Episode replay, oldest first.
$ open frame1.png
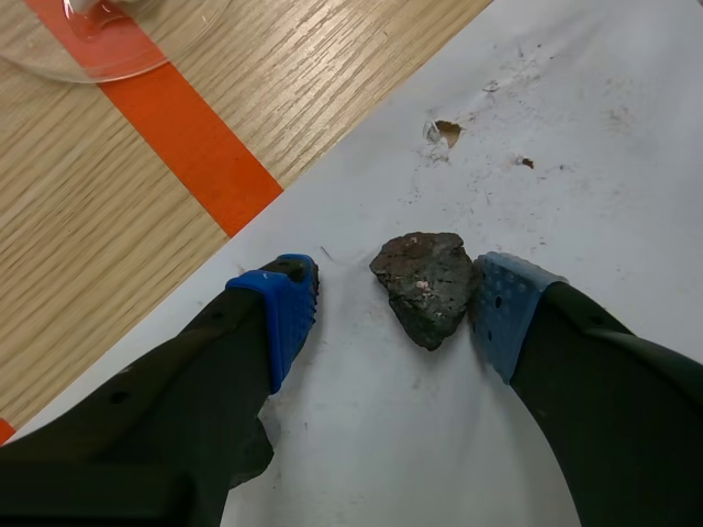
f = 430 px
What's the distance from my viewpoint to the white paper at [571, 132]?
Approximately 4.5 inches.
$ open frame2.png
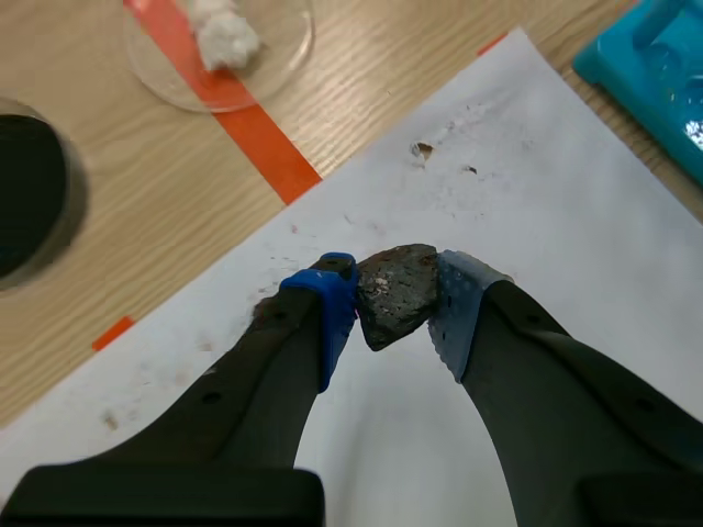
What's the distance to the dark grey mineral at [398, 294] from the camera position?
Approximately 5.1 inches.
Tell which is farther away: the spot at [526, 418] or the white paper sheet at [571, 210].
The white paper sheet at [571, 210].
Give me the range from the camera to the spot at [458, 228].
Approximately 7.3 inches.
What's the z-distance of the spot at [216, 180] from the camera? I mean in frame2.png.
Approximately 7.6 inches.
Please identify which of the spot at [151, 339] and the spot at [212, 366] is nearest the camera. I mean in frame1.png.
The spot at [212, 366].
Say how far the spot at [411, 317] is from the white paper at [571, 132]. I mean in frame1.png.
Approximately 2.7 inches.
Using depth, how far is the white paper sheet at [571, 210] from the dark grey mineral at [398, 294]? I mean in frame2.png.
Approximately 4.0 inches.
